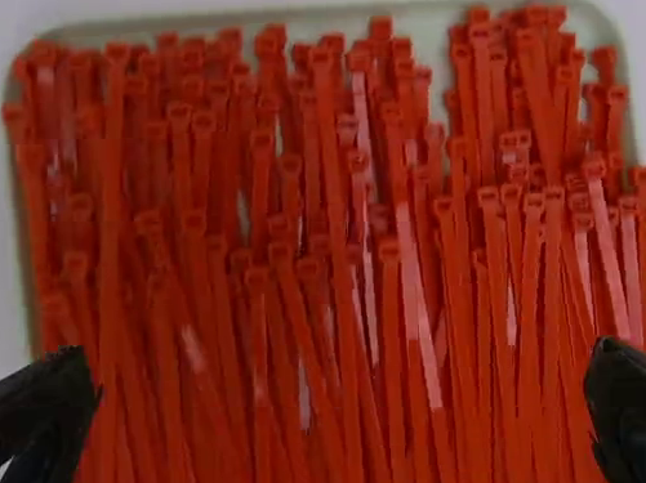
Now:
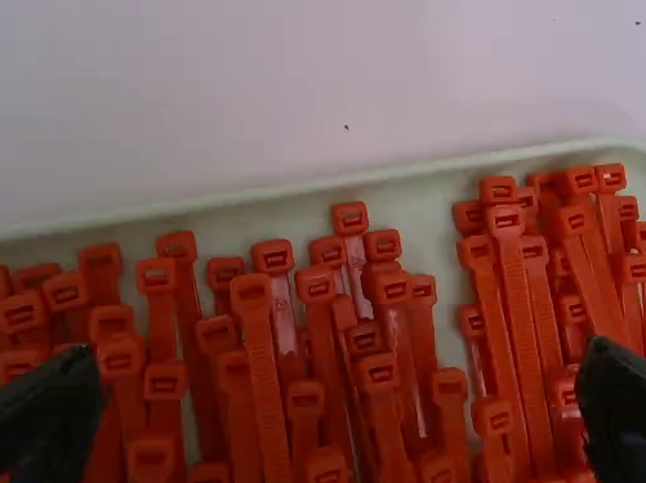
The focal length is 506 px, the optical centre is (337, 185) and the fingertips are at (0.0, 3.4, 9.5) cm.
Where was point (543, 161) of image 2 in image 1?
[512, 1]
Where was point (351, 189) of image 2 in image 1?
[383, 8]
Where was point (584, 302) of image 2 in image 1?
[526, 91]
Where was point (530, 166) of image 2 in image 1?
[503, 4]
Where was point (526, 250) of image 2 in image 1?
[492, 55]
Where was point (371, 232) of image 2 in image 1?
[394, 37]
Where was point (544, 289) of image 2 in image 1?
[501, 81]
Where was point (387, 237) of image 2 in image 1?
[404, 40]
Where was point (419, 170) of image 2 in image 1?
out of view
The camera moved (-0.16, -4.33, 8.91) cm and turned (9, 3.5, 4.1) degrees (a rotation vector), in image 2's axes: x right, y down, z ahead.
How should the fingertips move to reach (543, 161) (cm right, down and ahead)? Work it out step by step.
In image 1: (512, 1)
Lens distortion: small
Corrected for the turn = (512, 1) rotated by (-9, -3.5, -4.1) degrees = (461, 79)
Shift in x = 461 − 543 = -82 px
Pixels from centre = 461 − 337 = 124 px
Depth = (focal length × move right − pixels from centre × move ahead) ÷ shift = (506 × (-0.16) − 124 × 8.91) ÷ (-82) = (-80.96 − 1104.84) ÷ (-82) = -1185.8 ÷ (-82) = 14.5 cm
Right of the camera = (x − centre x) × depth ÷ focal length = (543 − 337) × 14.5 ÷ 506 = 5.9 cm
Down from the camera = (y − centre y) × depth ÷ focal length = (161 − 185) × 14.5 ÷ 506 = -0.7 cm
From the fingertips = (right, down, depth) − fingertips = (5.9, -0.7, 14.5) − (0.0, 3.4, 9.5) = (5.9, -4.1, 5.0) cm
Would the fingertips close on that exact spot? no
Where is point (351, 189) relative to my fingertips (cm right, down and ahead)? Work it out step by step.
In image 1: (383, 8)
Lens distortion: small
Corrected for the turn = (383, 8) rotated by (-9, -3.5, -4.1) degrees = (341, 92)
Shift in y = 92 − 189 = -97 px
Pixels from centre = 92 − 185 = -93 px
Depth = (focal length × move down − pixels from centre × move ahead) ÷ shift = (506 × (-4.33) − (-93) × 8.91) ÷ (-97) = (-2190.98 − (-828.63)) ÷ (-97) = -1362.35 ÷ (-97) = 14.0 cm
Right of the camera = (x − centre x) × depth ÷ focal length = (351 − 337) × 14.0 ÷ 506 = 0.4 cm
Down from the camera = (y − centre y) × depth ÷ focal length = (189 − 185) × 14.0 ÷ 506 = 0.1 cm
From the fingertips = (right, down, depth) − fingertips = (0.4, 0.1, 14.0) − (0.0, 3.4, 9.5) = (0.4, -3.3, 4.5) cm
Would the fingertips close on that exact spot? no
